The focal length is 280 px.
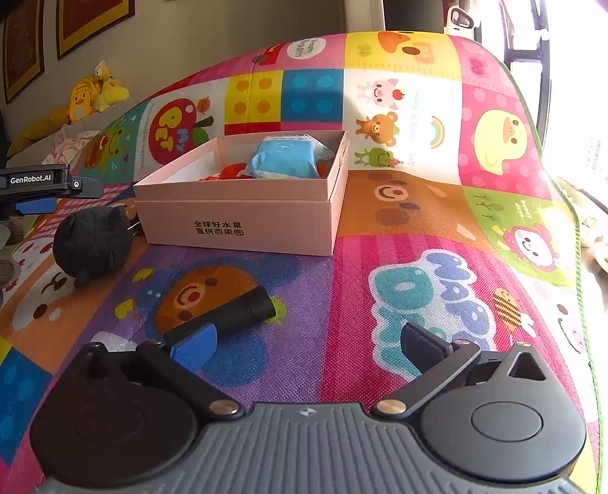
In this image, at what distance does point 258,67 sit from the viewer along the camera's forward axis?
411 mm

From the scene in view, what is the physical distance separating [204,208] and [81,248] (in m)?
0.124

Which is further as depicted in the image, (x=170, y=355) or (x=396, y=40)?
(x=396, y=40)

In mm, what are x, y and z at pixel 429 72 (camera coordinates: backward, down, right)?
(-362, -303, 199)

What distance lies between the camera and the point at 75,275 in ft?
0.669

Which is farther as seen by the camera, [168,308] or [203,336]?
[168,308]

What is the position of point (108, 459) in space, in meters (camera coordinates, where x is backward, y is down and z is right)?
(-0.033, 0.038, -0.038)

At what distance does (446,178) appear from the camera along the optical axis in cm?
41.2

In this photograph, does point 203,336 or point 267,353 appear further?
point 267,353

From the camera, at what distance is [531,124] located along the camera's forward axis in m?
0.353

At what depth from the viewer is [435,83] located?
0.365 meters

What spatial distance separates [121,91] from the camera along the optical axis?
97.1cm

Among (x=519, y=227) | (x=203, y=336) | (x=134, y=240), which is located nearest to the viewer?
(x=203, y=336)

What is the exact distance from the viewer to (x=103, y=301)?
0.668 ft

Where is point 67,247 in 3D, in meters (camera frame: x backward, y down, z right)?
(-0.188, -0.008, -0.219)

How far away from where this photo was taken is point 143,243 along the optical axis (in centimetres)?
27.8

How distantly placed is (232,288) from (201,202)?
0.260 feet

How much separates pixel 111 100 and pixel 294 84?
3.835 feet

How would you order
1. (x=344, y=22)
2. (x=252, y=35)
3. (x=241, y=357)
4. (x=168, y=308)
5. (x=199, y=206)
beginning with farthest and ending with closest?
1. (x=252, y=35)
2. (x=344, y=22)
3. (x=199, y=206)
4. (x=168, y=308)
5. (x=241, y=357)

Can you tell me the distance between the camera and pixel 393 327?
17.1cm

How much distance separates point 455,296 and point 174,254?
0.250m

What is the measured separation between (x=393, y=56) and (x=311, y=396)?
488mm

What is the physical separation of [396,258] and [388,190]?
0.464ft
